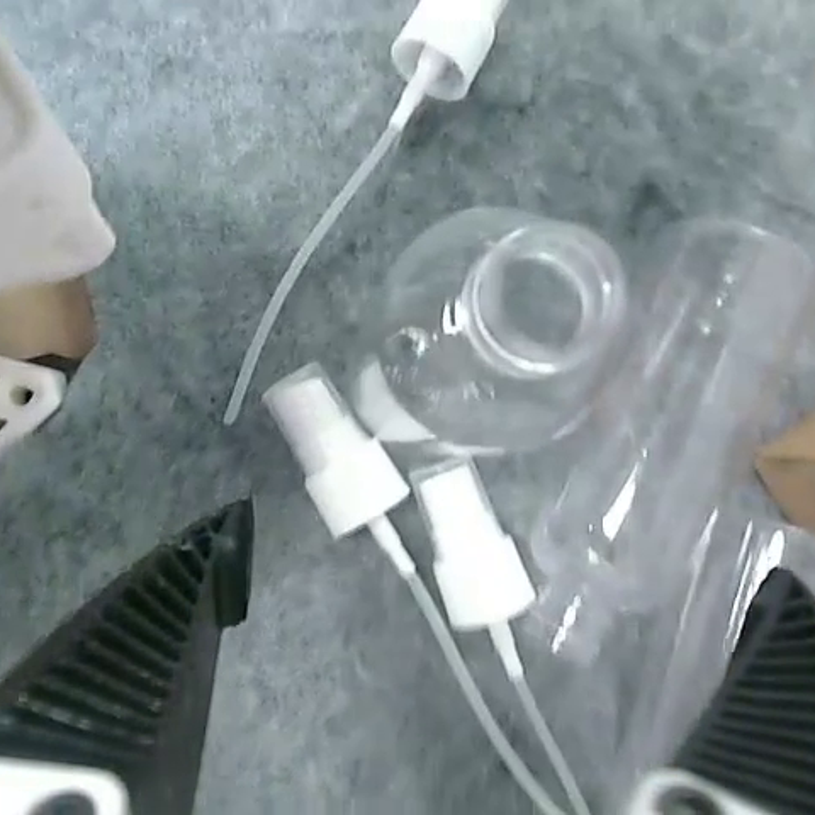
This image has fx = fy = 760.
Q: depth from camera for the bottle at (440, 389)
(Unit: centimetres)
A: roughly 20.4 cm
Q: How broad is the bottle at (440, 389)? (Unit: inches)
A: roughly 2.5 in
